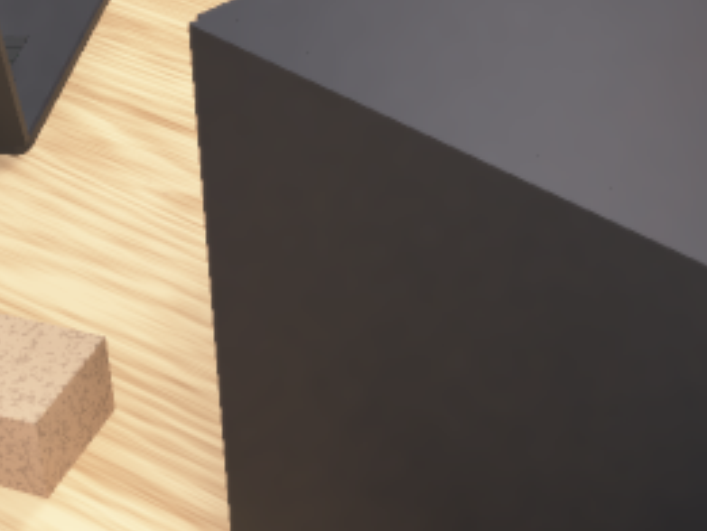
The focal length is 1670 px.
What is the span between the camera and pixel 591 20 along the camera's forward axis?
1.895ft

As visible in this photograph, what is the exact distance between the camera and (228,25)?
1.896 feet

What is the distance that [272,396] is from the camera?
0.646m

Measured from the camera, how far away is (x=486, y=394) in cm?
54.9

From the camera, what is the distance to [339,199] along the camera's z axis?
22.07 inches

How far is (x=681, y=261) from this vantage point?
1.513 feet

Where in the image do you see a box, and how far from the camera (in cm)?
(12, 402), 76.4 cm
